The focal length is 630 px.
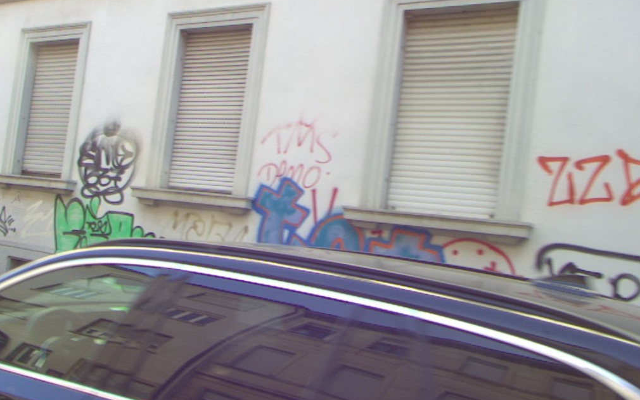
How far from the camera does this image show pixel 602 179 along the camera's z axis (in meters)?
5.07

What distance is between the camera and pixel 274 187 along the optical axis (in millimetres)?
6497

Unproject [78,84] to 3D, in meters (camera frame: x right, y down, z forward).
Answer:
(-3.14, -1.44, 8.03)

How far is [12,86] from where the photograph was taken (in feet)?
28.4

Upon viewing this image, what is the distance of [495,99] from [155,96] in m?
3.90

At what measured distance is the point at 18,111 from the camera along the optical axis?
28.3 feet

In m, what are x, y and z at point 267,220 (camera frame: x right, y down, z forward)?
(-0.56, 0.21, 6.48)

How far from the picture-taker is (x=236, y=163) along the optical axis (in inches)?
269

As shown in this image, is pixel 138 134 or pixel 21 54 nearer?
pixel 138 134

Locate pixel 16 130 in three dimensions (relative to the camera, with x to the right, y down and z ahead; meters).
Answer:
(-4.27, -0.93, 8.60)

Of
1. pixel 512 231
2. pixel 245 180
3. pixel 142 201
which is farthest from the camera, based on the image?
pixel 142 201

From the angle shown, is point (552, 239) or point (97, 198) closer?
point (552, 239)

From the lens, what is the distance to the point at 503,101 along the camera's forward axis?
564cm

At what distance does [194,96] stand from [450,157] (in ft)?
10.3

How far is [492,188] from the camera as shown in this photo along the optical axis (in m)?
5.61

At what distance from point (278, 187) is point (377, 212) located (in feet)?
4.01

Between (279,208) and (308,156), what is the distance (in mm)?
580

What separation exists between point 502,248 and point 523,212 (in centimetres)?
34

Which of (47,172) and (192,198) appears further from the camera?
(47,172)

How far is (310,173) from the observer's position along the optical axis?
6.29 m

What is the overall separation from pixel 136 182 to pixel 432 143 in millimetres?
3583

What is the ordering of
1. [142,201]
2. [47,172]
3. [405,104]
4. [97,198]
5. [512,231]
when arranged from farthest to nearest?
[47,172] > [97,198] > [142,201] > [405,104] > [512,231]

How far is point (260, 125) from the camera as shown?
6.65 meters
